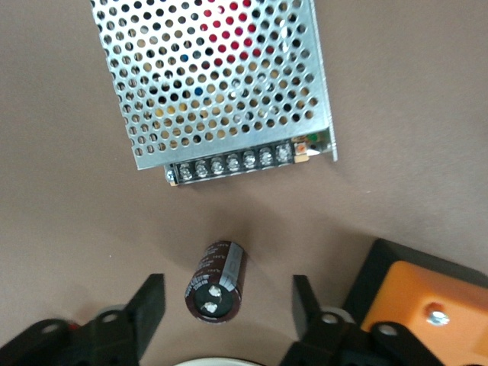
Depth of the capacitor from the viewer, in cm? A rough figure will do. 14 centimeters
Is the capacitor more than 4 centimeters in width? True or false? false
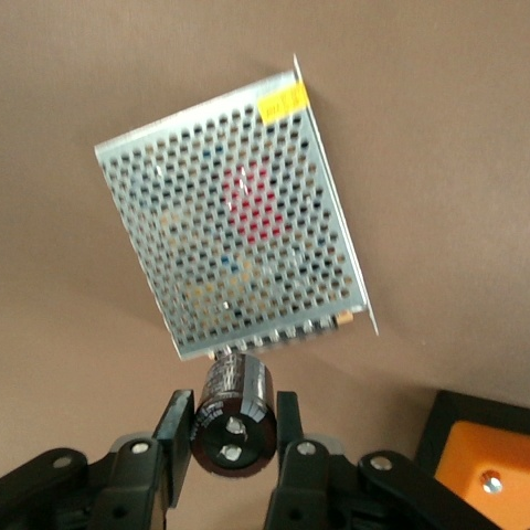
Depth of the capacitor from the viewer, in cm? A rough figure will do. 14 centimeters
